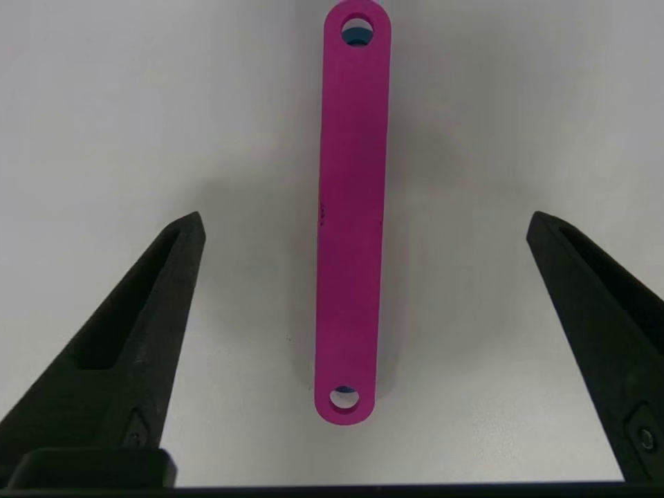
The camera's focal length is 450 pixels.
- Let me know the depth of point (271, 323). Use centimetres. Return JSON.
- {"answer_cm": 15.5}
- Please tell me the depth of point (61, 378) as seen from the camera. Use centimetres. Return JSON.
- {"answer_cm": 7.3}
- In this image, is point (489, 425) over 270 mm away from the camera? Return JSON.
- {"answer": false}
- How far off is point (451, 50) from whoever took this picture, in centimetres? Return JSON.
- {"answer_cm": 14.3}
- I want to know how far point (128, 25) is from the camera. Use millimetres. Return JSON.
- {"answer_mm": 147}
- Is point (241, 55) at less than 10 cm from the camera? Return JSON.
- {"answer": false}
